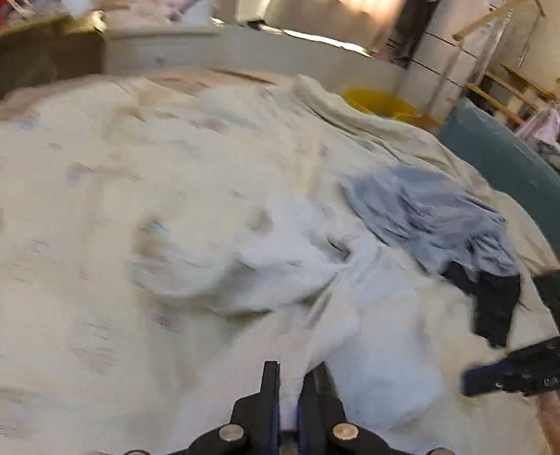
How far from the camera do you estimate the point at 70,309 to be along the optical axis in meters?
0.243

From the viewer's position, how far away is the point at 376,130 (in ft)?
2.330

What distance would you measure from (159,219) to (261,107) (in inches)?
16.89

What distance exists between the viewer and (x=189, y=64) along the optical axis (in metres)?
1.183

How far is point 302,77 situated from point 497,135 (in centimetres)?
51.9

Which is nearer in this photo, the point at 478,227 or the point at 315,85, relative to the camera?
the point at 478,227

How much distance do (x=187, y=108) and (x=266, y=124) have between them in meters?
0.171

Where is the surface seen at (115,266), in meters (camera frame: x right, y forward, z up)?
(-0.172, 0.290, -0.034)

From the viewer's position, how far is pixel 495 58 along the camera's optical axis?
1.908 meters

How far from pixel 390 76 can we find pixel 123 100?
260.5cm

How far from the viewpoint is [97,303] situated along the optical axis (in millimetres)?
257

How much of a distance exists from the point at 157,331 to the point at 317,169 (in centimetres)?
40.0

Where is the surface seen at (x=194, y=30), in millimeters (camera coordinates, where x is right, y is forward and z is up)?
(-354, 1075, 837)

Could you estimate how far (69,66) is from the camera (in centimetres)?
87.8

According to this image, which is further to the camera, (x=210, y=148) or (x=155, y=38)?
(x=155, y=38)

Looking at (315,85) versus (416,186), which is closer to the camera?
(416,186)

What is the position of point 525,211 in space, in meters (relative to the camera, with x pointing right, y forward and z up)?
(0.589, 0.586, 0.068)

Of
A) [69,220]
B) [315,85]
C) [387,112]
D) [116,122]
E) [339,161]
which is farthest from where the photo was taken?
[387,112]

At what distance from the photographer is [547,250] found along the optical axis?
0.527m

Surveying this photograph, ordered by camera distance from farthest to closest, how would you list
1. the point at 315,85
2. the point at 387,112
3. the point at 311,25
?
the point at 387,112, the point at 311,25, the point at 315,85

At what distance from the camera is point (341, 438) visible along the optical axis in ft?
0.221

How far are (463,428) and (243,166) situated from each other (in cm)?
48.7

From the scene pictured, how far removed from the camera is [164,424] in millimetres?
196
